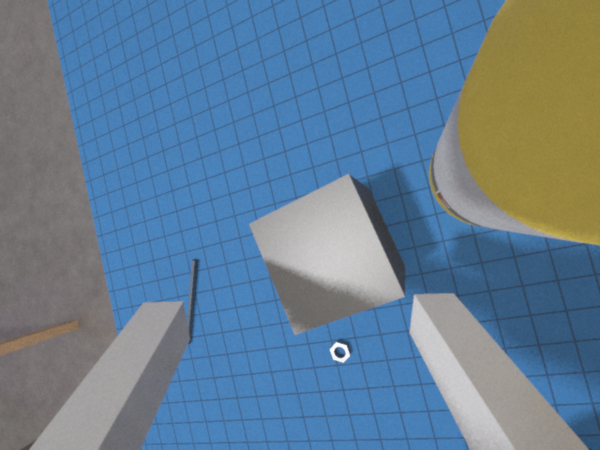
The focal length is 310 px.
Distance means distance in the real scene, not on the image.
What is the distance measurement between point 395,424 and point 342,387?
32 mm

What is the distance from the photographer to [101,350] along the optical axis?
1198 millimetres

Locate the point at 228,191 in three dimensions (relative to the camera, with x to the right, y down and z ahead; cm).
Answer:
(-4.5, -2.1, 19.5)

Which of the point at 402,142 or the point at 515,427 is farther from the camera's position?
the point at 402,142

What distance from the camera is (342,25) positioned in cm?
16.9

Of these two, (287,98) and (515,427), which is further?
(287,98)

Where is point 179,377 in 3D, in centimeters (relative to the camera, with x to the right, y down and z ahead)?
(-8.2, 10.3, 21.1)

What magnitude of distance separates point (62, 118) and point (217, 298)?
1.433 meters

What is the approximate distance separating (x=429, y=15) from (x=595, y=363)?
0.179 metres

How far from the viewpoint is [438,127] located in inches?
6.12

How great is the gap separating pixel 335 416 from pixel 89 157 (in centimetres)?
24.3

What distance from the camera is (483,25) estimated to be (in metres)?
0.148

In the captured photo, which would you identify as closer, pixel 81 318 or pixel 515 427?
pixel 515 427

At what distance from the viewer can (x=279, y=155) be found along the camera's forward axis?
0.183 meters

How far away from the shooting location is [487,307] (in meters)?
0.151

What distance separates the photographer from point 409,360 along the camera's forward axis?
163 millimetres

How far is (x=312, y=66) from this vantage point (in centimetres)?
17.5
